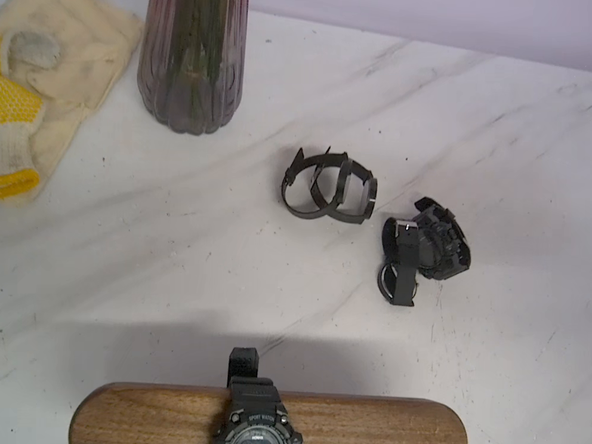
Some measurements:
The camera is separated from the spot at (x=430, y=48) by 61.2 centimeters.
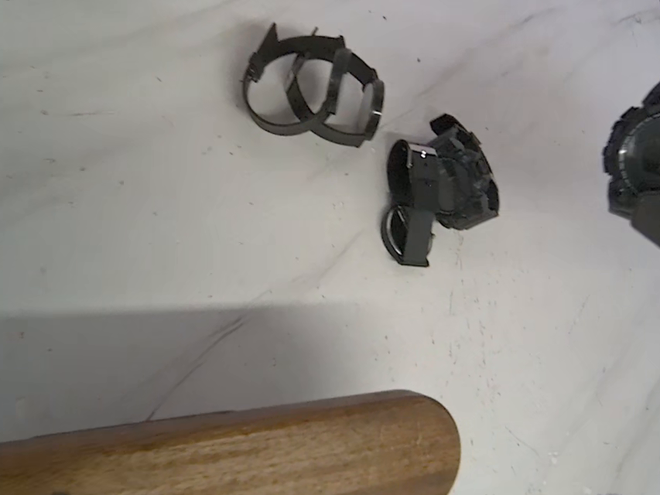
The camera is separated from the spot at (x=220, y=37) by 34.9 centimeters.
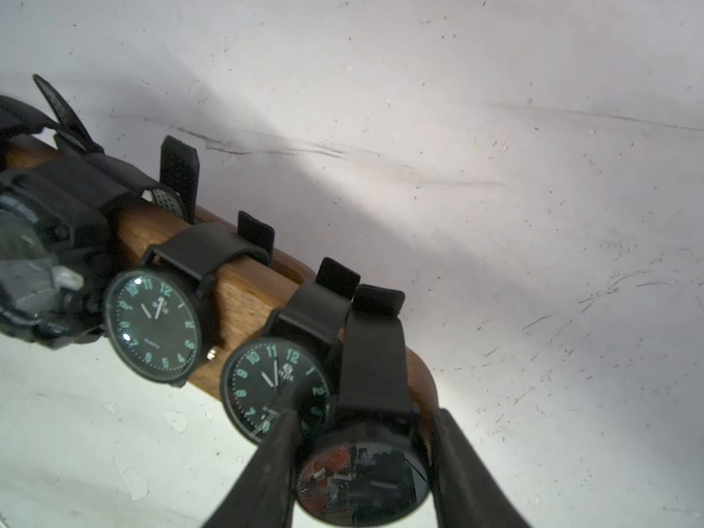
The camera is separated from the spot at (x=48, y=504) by 20.3 centimeters.
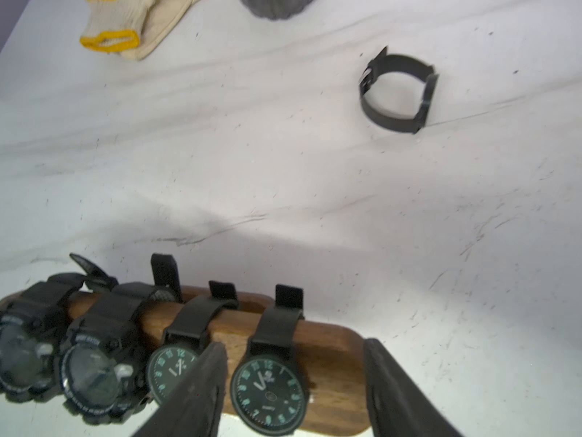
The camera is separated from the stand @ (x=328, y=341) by 12.8 centimeters.
